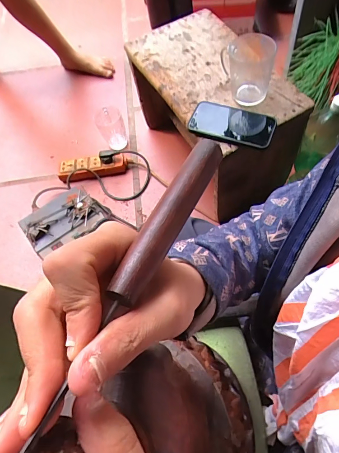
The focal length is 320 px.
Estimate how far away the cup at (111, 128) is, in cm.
94.2
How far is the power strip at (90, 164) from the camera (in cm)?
90.7
